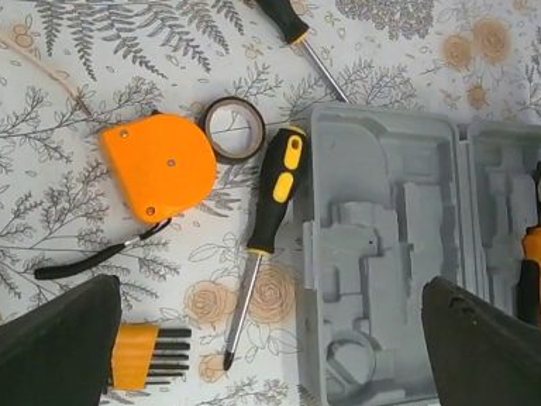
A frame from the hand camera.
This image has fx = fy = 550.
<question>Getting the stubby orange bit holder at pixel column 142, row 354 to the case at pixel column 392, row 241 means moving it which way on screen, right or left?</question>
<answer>Right.</answer>
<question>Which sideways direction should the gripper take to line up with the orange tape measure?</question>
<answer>Left.</answer>
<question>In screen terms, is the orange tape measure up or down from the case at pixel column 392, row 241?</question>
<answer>Up.</answer>
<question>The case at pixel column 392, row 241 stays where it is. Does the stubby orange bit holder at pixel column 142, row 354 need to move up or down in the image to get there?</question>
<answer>Up.</answer>
